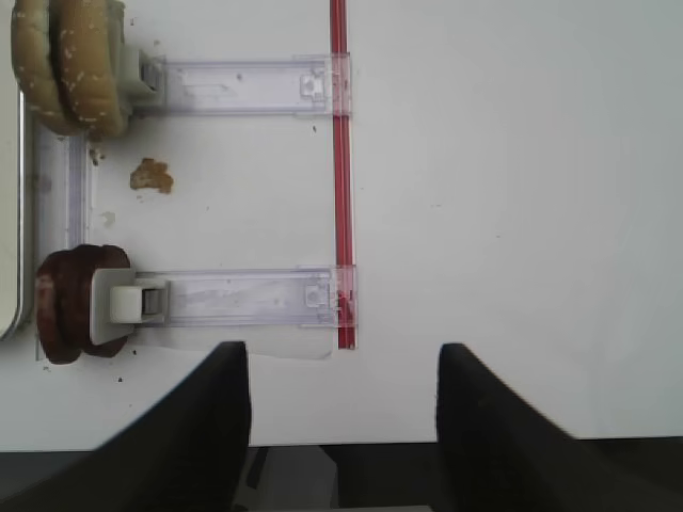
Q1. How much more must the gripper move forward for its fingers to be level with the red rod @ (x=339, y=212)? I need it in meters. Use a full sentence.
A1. The axial distance from the jaws to the red rod @ (x=339, y=212) is 0.206 meters.

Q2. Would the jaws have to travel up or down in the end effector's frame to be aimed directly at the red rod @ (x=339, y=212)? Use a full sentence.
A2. For pointing at the red rod @ (x=339, y=212), the required vertical shift in the tool frame is down.

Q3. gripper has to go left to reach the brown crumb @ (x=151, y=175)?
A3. yes

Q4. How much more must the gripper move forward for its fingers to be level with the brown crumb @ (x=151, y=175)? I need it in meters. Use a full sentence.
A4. The brown crumb @ (x=151, y=175) lies ahead of the gripper tips, along the gripper axis, by 0.214 meters.

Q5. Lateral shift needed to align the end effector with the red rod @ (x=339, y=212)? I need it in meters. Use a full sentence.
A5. Relative to the jaws, the side-to-side position of the red rod @ (x=339, y=212) is 0.001 meters to the left.

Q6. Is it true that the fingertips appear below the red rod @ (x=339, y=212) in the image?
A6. Yes.

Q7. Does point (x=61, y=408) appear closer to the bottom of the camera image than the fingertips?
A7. Yes.

